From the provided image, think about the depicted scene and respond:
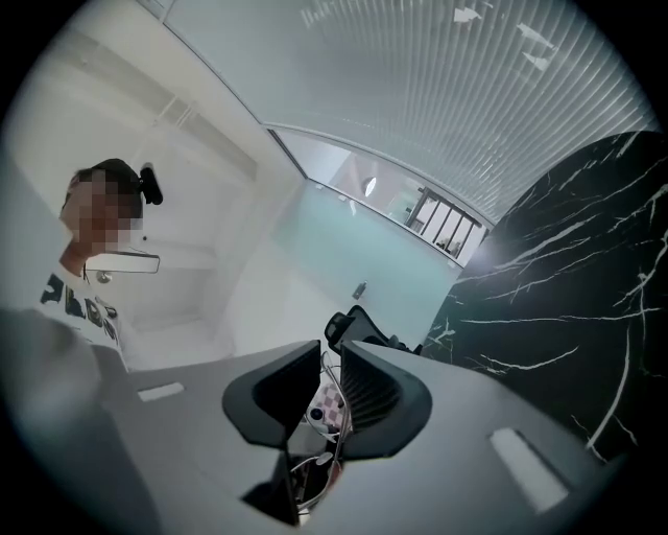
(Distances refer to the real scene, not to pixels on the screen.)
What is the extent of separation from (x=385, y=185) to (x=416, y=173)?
1568mm

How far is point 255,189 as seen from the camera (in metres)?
2.257

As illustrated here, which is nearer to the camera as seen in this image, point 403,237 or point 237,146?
point 403,237

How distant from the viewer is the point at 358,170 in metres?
2.217

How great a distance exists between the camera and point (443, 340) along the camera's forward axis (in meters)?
0.399

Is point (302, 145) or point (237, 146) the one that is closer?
point (302, 145)

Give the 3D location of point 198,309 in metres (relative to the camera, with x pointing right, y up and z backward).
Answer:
(-2.585, -0.869, -2.385)

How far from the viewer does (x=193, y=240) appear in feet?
6.818

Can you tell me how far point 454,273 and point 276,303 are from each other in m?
2.169

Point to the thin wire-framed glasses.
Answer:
(325, 456)

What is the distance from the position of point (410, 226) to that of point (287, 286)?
175.8cm

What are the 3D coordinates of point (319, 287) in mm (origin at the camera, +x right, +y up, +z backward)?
(-173, -276, -1808)

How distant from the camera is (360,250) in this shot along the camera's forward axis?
1.730 m

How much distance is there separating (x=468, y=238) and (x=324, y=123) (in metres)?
2.157

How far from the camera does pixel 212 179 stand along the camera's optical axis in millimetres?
1854

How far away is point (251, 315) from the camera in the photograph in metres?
2.041

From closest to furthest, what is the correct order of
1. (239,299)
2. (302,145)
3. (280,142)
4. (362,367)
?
(362,367)
(280,142)
(302,145)
(239,299)

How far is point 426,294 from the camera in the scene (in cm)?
152.5
